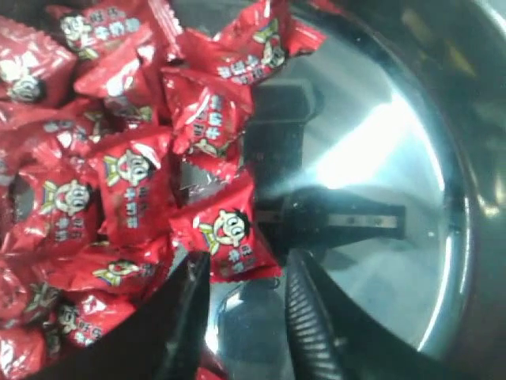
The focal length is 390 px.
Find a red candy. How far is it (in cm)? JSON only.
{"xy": [35, 65], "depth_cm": 11.3}
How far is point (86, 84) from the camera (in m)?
0.114
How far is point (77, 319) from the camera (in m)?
0.130
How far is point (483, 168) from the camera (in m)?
0.125
